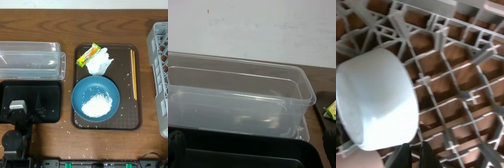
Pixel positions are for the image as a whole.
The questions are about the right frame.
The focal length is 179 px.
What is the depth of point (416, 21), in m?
0.269
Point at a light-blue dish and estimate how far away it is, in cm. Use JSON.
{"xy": [375, 106], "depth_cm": 16.2}
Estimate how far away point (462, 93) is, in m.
0.227
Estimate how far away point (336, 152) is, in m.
0.276
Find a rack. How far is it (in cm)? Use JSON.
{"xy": [485, 99], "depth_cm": 25.6}
